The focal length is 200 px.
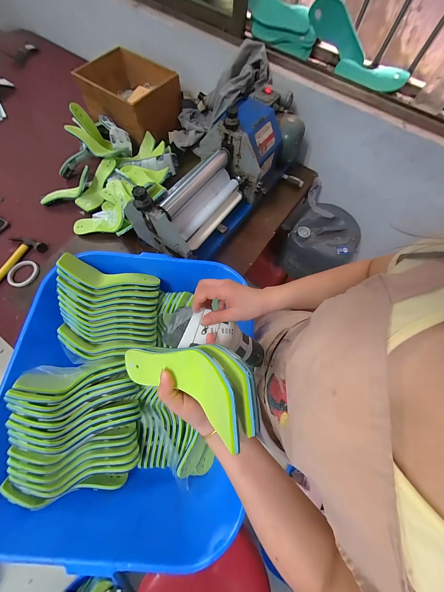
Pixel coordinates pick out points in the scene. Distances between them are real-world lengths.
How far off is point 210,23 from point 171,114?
11.93 inches

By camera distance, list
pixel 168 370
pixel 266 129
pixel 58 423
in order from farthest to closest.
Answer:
1. pixel 266 129
2. pixel 58 423
3. pixel 168 370

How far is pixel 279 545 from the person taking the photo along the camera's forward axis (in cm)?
22.6

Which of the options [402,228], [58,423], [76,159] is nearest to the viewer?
[58,423]

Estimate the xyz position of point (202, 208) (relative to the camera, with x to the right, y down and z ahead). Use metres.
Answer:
(-0.059, -0.264, 0.610)

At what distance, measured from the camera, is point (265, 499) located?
24.7cm

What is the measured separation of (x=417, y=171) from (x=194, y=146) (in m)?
0.86

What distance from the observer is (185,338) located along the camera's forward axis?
332mm

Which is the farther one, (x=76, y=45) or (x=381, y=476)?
(x=76, y=45)

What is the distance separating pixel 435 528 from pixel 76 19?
6.193 feet

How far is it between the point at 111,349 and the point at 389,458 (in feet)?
1.76

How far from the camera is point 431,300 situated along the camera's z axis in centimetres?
16.7

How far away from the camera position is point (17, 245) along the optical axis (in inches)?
27.66

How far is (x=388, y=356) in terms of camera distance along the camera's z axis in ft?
0.57

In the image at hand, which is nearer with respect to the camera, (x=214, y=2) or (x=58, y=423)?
(x=58, y=423)

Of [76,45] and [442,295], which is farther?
[76,45]

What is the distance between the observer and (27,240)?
700 mm

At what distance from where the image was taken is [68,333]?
1.612 ft

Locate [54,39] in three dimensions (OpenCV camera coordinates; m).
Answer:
(-0.905, -1.389, 1.098)

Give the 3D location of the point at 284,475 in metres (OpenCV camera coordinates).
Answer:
(0.083, 0.238, 0.268)

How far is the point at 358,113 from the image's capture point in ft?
2.11

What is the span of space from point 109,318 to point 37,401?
0.20 m

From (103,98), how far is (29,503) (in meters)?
1.21
